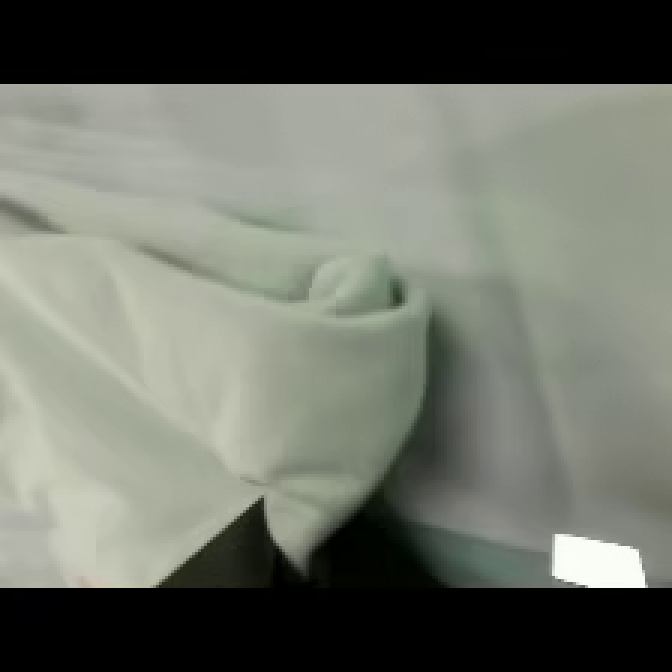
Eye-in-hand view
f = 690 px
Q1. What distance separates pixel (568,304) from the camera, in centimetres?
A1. 11.9 cm

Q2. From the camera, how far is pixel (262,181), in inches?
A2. 6.4 in

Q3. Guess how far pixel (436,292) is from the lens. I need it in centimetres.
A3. 14.0 cm

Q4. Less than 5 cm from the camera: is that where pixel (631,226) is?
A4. no

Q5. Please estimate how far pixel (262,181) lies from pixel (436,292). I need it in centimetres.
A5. 5.2 cm

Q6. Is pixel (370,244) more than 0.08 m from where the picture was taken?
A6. yes

